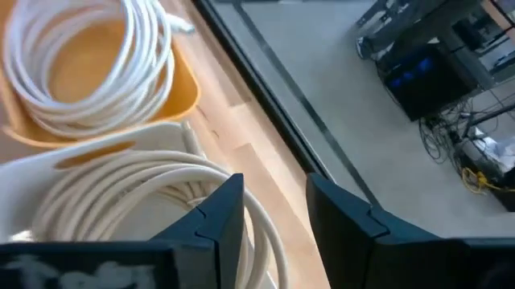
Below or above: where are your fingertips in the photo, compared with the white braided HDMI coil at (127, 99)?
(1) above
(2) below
(2)

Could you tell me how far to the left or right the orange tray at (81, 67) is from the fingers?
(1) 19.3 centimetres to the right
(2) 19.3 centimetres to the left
(2)

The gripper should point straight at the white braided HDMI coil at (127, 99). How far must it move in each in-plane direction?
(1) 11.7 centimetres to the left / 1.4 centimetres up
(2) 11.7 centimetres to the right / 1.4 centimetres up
(1)

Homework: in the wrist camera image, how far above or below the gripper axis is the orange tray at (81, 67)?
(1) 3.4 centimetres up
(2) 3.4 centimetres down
(1)

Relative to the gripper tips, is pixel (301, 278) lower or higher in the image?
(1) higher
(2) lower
(2)

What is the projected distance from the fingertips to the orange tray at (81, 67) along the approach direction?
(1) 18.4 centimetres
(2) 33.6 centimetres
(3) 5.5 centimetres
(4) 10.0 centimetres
(1)

